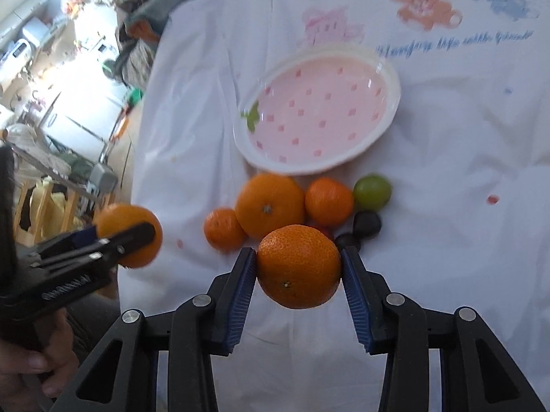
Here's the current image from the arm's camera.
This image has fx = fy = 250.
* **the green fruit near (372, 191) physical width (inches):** 1.3
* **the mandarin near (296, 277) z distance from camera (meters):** 0.105
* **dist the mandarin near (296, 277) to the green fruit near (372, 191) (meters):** 0.116
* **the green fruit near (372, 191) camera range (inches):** 7.7
